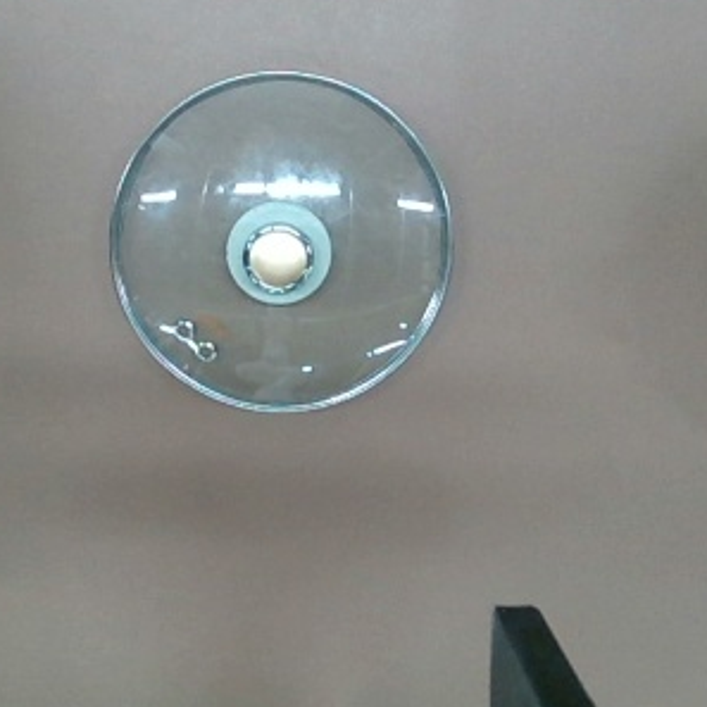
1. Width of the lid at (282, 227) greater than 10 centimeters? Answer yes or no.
Yes
